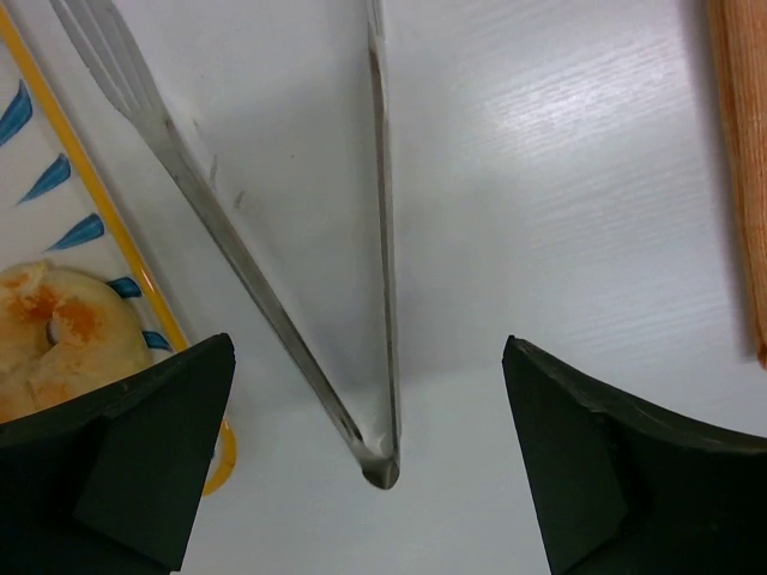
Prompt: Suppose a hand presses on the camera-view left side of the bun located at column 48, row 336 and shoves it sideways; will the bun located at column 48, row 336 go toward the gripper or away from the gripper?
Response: toward the gripper

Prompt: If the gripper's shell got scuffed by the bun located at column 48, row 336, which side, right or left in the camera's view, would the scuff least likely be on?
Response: right

